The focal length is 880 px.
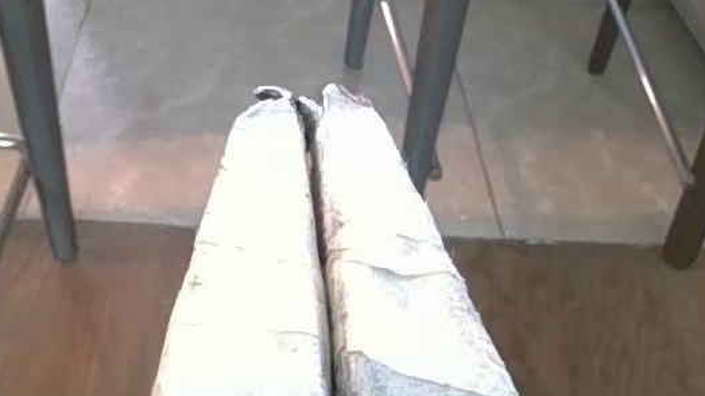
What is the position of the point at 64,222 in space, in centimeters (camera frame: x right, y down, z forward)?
(-32.6, 2.9, 96.5)

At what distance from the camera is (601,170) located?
1.251m

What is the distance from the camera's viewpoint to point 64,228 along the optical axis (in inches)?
38.20

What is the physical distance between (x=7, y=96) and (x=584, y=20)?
0.955 m

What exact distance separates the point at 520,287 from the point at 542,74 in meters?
0.459

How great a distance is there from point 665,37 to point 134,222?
930 mm

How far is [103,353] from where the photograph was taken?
3.025 feet

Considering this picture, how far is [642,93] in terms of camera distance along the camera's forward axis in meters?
1.400

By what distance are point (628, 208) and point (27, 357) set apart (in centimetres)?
77.2

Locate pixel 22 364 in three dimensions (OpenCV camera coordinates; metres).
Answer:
(-0.348, 0.177, 0.898)

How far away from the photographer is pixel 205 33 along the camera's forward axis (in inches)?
55.14

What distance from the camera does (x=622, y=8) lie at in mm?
1343

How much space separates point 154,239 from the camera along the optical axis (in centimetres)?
105.4

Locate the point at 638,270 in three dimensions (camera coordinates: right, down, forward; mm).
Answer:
(336, 86, 1117)

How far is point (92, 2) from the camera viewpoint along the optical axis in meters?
1.435

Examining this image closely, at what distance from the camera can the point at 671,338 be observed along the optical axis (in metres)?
1.043
